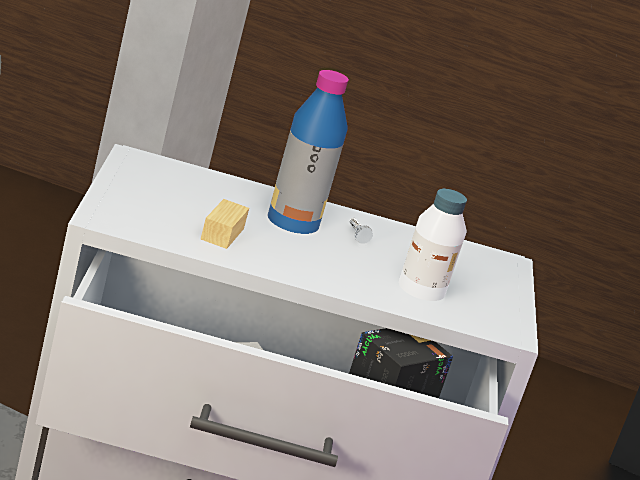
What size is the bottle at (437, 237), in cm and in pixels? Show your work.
Actual size: about 11.1 cm
Opposite edges: (418, 297), (453, 191)
Apparent size = sqrt((453 - 418)^2 + (297 - 191)^2) = 112 px
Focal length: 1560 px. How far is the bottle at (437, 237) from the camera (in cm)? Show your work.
Distance = focal length * actual size / apparent size = 1560 * 11.1 / 112 = 154.6 cm
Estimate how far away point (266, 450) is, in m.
1.453
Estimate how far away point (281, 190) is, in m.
1.600
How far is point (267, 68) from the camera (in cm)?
442.0
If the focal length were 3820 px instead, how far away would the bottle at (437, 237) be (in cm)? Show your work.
Distance = focal length * actual size / apparent size = 3820 * 11.1 / 112 = 378.6 cm
